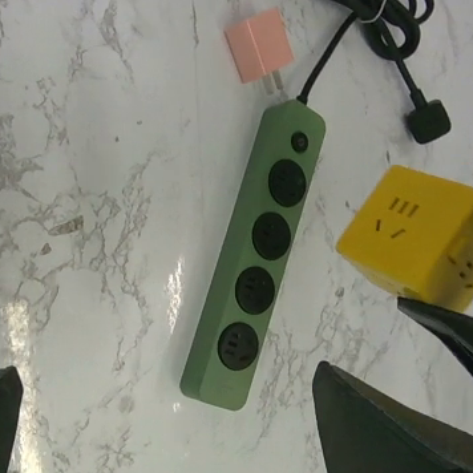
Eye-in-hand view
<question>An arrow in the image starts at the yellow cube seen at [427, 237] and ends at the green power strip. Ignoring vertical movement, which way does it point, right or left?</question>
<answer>Left.</answer>
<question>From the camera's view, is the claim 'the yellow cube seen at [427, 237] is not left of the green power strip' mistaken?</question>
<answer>No.</answer>
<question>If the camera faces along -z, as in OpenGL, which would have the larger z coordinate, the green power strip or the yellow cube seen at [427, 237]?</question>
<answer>The yellow cube.</answer>
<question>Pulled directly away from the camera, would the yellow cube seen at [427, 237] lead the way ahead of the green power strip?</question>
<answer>No.</answer>
